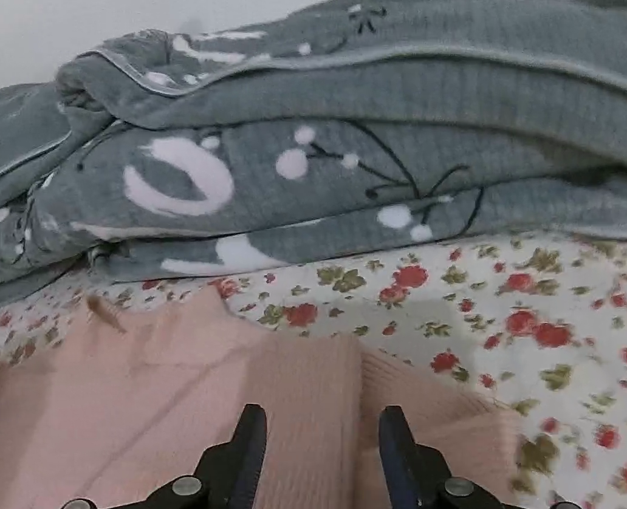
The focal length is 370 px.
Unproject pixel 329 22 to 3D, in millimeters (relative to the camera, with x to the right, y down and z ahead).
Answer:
(14, -231, 317)

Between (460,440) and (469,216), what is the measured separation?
6.61 inches

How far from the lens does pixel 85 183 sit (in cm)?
28.4

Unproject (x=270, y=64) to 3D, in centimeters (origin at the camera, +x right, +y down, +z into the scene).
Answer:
(-3.3, -14.8, 26.1)

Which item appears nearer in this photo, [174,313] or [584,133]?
[584,133]

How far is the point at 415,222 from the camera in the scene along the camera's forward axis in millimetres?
253

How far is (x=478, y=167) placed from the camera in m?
0.232

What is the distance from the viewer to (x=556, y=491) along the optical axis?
4.05 inches

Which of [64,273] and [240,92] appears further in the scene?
[64,273]

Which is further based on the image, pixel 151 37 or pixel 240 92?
pixel 151 37

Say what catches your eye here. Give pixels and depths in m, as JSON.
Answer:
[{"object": "sweater", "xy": [170, 412], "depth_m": 0.175}]

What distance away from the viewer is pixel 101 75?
0.972 feet

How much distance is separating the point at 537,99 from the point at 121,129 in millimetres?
338

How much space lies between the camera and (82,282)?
1.235 feet

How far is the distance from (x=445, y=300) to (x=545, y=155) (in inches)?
5.02

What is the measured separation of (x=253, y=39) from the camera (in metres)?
0.353

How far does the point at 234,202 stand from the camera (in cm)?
27.0

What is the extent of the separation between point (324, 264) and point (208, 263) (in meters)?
0.095
